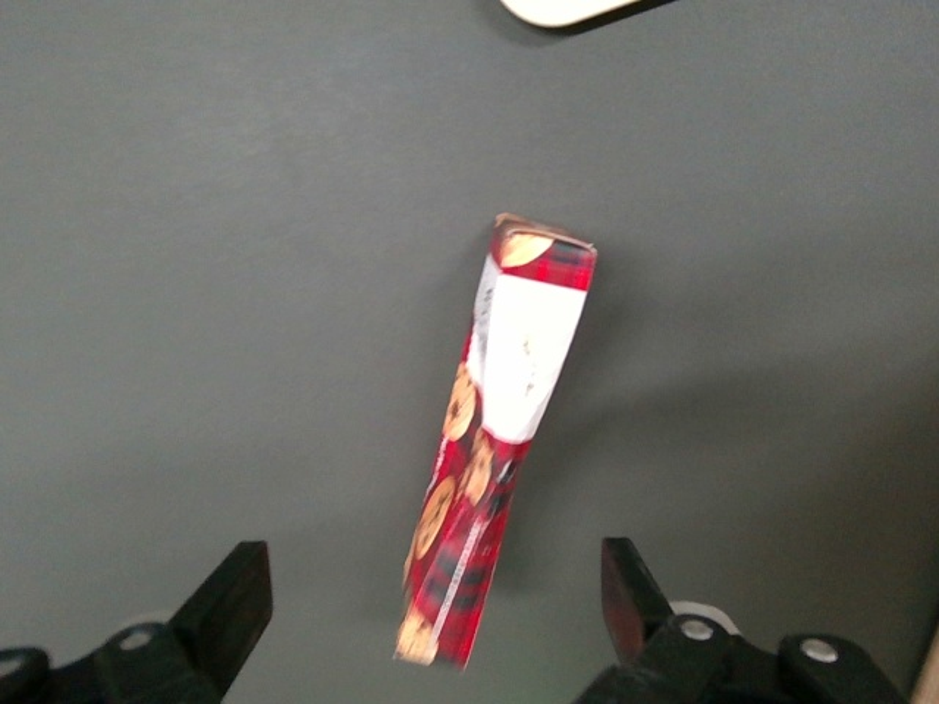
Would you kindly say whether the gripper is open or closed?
The gripper is open.

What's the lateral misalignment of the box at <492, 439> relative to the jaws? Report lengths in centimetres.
2.1 cm right.

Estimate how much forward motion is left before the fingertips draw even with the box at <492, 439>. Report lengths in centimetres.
Roughly 9.9 cm.

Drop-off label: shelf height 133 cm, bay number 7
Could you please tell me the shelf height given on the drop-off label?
133 cm

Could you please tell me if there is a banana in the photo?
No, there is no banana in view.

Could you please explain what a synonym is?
A synonym is a word that means the same, or nearly the same, as another word.

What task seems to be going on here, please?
Picking up a cookie box

